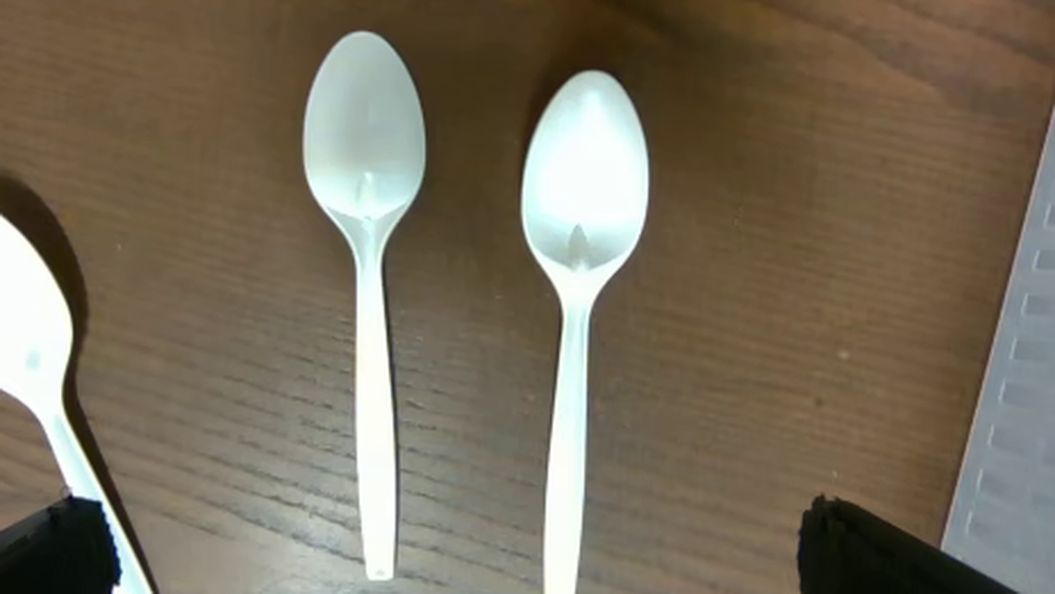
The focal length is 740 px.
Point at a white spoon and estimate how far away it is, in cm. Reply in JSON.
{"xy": [362, 110], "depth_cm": 22.4}
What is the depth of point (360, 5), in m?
0.230
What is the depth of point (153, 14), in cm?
23.1
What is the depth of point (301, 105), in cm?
23.1
